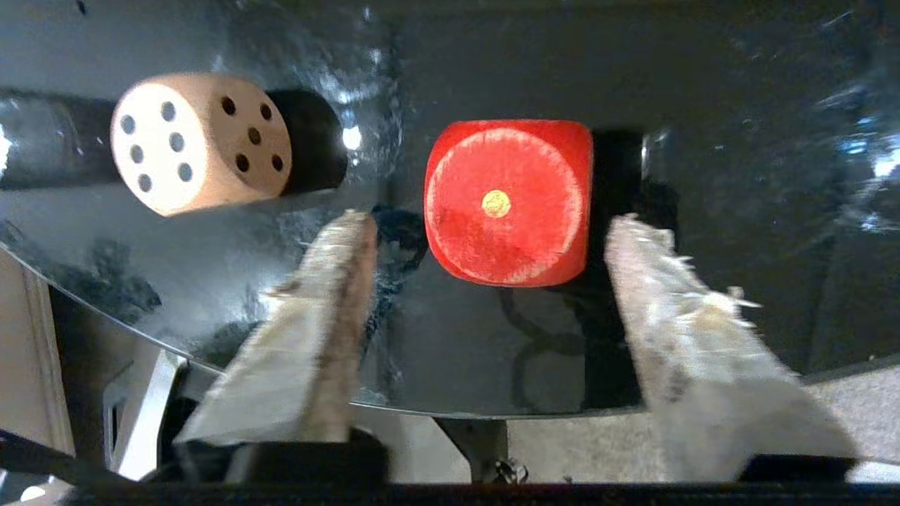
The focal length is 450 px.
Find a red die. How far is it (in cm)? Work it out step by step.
Location: (508, 178)
Edges: (505, 285), (510, 120)
Size in pixels = √((510 − 505)² + (285 − 120)²) = 165 px
True size ≈ 4.9 cm
Depth = focal length × true size / size in pixels = 450 × 4.9 / 165 = 13.4 cm
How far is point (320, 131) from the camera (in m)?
0.207
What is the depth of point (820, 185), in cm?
15.2
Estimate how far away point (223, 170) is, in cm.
17.0
